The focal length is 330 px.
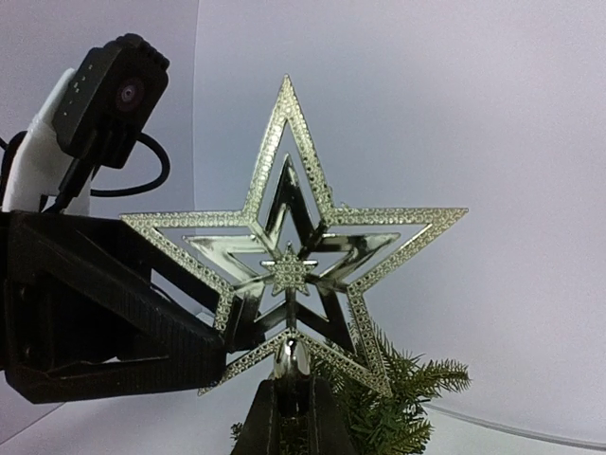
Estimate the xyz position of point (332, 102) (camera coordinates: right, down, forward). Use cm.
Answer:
(6.1, -20.9, 51.3)

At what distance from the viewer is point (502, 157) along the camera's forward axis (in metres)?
0.41

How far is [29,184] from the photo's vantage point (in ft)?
0.36

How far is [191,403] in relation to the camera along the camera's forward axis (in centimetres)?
55.8

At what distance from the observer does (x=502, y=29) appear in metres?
0.35

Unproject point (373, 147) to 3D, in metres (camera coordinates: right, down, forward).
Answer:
(0.125, -0.130, 0.504)

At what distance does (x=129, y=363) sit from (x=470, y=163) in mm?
490

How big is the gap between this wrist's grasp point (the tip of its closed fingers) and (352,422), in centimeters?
11.2

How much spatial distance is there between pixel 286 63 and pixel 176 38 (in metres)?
0.24

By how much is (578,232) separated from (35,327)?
59.6 centimetres

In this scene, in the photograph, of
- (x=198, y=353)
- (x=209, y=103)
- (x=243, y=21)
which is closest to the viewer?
(x=198, y=353)

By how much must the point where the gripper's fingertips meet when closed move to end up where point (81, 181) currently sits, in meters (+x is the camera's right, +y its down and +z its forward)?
(-0.093, -0.073, 0.028)

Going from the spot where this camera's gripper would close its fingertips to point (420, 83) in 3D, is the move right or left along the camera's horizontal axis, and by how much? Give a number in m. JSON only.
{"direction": "right", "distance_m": 0.189}

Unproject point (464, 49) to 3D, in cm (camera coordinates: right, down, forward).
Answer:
(24.7, -26.2, 38.6)

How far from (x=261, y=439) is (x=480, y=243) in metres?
0.50

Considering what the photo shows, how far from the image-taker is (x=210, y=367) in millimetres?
85

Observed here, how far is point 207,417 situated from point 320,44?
700 millimetres

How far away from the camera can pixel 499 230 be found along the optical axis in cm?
44.0

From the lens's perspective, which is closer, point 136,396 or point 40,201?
point 40,201

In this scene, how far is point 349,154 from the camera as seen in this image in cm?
52.7

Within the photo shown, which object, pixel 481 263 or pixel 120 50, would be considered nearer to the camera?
pixel 120 50

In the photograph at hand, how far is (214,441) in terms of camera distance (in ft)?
1.59

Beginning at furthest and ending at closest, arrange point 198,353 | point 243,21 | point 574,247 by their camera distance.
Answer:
point 243,21, point 574,247, point 198,353

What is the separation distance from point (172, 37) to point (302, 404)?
67.4 cm

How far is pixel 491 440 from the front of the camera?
0.47 m

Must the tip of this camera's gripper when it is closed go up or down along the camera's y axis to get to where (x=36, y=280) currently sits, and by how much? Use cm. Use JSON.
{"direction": "up", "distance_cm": 3.5}
